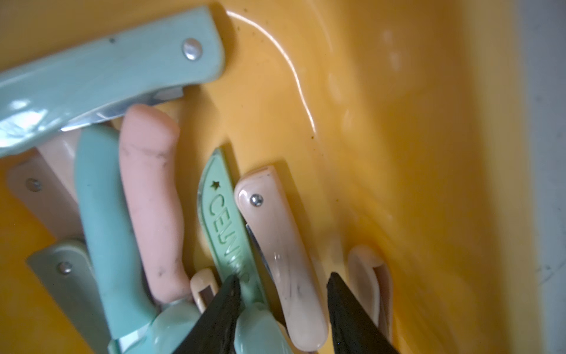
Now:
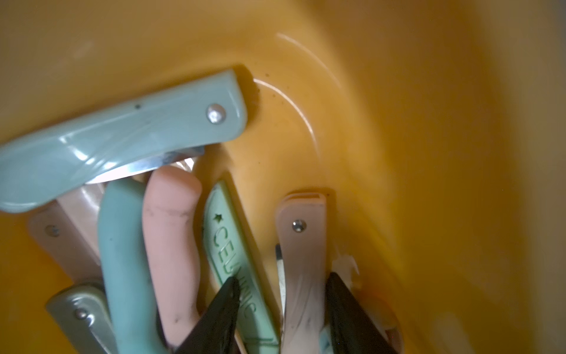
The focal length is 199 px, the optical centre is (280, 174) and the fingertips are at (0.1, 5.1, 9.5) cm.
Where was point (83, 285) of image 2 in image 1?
[66, 239]
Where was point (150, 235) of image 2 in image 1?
[127, 178]
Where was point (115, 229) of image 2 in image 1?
[93, 174]
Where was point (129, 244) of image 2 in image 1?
[109, 191]
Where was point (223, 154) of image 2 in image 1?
[207, 102]
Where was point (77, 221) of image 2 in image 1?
[60, 174]
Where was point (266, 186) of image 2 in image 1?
[251, 132]
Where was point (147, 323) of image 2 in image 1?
[131, 276]
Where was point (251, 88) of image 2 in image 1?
[227, 22]
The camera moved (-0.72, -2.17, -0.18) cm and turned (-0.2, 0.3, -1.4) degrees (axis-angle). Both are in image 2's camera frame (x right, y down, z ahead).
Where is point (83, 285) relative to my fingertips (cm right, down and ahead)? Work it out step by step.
Same point in image 1: (66, 239)
Lens distortion: small
Without the rotation = (66, 239) rotated by (0.2, -0.3, 1.4) degrees = (62, 233)
Parallax in y = 233 - 285 = -52 px
Pixels from centre = 233 - 174 = 59 px
Depth = (focal length · move down - pixels from centre · move ahead) / parallax = (199 · (-2.17) - 59 · (-0.18)) / (-52) = (-431.83 - (-10.62)) / (-52) = -421.21 / (-52) = 8.1 cm
Right of the camera ≈ -8.0 cm
Down from the camera ≈ 4.2 cm
Offset = (right, down, depth) - fingertips = (-8.0, 4.2, 8.1) - (0.1, 5.1, 9.5) = (-8.1, -0.9, -1.4) cm
Between the fingers? no
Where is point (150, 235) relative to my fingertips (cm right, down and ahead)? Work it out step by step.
Same point in image 1: (127, 178)
Lens distortion: small
Without the rotation = (127, 178) rotated by (0.2, -0.3, 1.4) degrees = (125, 174)
Parallax in y = 174 - 235 = -61 px
Pixels from centre = 174 - 174 = 0 px
Depth = (focal length · move down - pixels from centre · move ahead) / parallax = (199 · (-2.17) - 0 · (-0.18)) / (-61) = (-431.83 - 0) / (-61) = -431.83 / (-61) = 7.1 cm
Right of the camera ≈ -4.6 cm
Down from the camera ≈ 2.0 cm
Offset = (right, down, depth) - fingertips = (-4.6, 2.0, 7.1) - (0.1, 5.1, 9.5) = (-4.7, -3.1, -2.4) cm
Between the fingers? no
